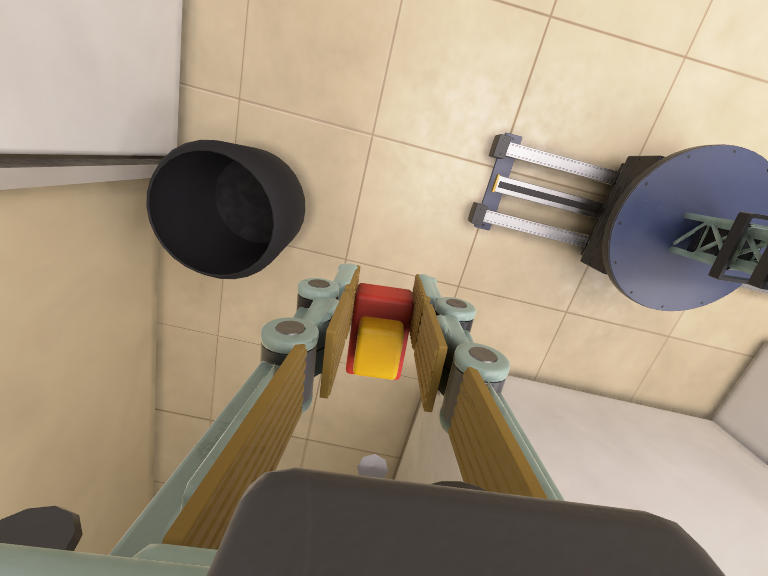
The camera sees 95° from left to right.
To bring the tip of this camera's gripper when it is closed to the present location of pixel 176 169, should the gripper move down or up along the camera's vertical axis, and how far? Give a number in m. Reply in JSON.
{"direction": "up", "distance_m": 0.349}

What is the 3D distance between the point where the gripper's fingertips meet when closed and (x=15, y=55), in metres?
0.92

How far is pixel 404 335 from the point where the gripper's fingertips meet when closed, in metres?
0.02

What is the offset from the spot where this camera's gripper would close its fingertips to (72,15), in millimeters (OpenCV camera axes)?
(-650, -580, 526)

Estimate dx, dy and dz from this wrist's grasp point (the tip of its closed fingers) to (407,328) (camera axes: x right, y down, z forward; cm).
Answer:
(1.4, 1.3, 0.7)

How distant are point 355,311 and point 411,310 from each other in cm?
3.3

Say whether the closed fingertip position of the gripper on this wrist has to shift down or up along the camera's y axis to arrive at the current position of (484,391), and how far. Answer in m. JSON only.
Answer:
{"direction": "down", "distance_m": 0.022}

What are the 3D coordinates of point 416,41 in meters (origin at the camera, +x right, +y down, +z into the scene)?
(0.101, -0.767, 1.090)

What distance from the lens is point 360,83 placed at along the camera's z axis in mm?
1132

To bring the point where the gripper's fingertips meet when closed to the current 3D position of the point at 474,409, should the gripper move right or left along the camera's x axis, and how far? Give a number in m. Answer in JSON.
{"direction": "right", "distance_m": 0.030}

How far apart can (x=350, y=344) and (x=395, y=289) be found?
44mm

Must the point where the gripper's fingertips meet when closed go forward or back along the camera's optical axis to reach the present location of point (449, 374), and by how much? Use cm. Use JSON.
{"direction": "back", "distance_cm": 6.4}

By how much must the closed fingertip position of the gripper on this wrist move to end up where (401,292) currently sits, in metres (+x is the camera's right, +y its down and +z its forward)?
(0.011, -0.009, 0.014)

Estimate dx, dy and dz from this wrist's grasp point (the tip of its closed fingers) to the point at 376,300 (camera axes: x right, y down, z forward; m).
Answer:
(-0.004, -0.004, 0.001)

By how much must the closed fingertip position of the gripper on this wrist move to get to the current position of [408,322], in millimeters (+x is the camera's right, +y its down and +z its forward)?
(15, 9, 6)

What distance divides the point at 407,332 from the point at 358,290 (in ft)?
0.13

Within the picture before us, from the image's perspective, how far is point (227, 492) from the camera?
2.88 inches

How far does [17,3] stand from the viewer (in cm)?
62.7

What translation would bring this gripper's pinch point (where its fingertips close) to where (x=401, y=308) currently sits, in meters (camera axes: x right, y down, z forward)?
(0.010, 0.001, 0.002)

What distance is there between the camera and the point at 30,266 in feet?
2.74
